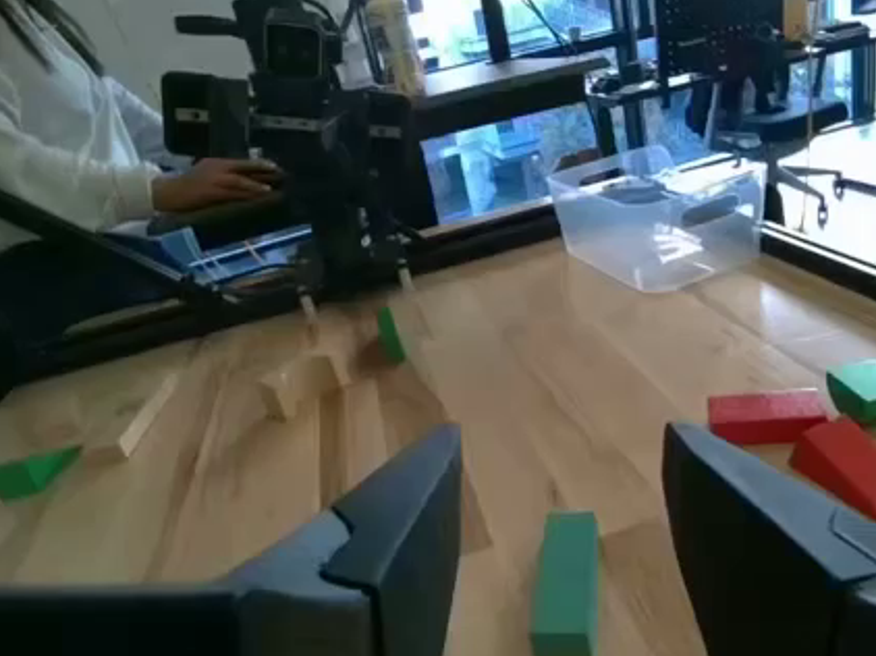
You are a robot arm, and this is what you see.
(1) Is it untrue that the green block at pixel [565, 582] is not right of the red block at pixel [837, 457]?
Solution: No.
(2) If the red block at pixel [837, 457] tows the green block at pixel [565, 582] behind it, which way is the pair heading in the image, left or right?
Solution: Right.
